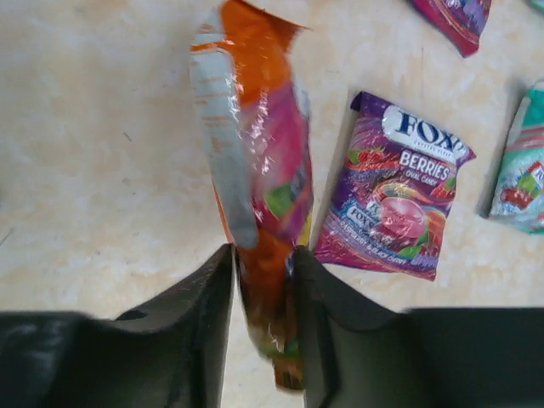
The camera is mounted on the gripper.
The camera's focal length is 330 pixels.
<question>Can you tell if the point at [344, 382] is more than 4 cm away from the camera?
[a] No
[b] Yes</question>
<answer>b</answer>
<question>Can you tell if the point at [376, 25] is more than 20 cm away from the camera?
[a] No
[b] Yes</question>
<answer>b</answer>
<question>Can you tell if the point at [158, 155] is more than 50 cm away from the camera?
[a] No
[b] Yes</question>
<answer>a</answer>
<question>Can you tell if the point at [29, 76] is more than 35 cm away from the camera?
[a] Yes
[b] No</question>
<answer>b</answer>
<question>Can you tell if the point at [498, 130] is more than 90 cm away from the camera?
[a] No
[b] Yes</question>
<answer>a</answer>
